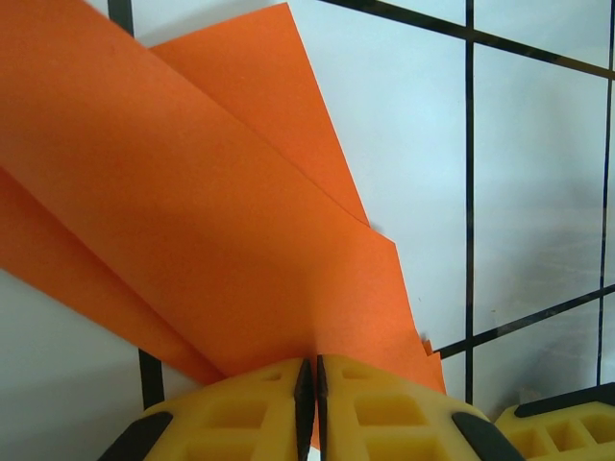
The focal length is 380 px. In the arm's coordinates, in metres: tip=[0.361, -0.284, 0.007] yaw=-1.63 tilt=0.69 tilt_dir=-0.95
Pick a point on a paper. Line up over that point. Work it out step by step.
Paper: pixel (211, 202)
Where the gripper would land: (311, 371)
Error right in the picture ~ -0.026 m
Error up in the picture ~ 0.041 m
Picture right, in the arm's axes = (cos(yaw), sin(yaw)) = (cos(-1.63), sin(-1.63)) = (-0.059, -0.998)
Picture up, in the arm's axes = (-sin(yaw), cos(yaw)) = (0.998, -0.059)
Move = error right * picture right + error up * picture up = -0.026 * (-0.059, -0.998) + 0.041 * (0.998, -0.059) = (0.042, 0.024) m
New position = tip + move = (0.361, -0.284) + (0.042, 0.024) = (0.403, -0.260) m
Length of the move = sqrt(0.042**2 + 0.024**2) = 0.048 m
Lined up to begin with (within 0.02 m)? 0.048 >= 0.02, so no
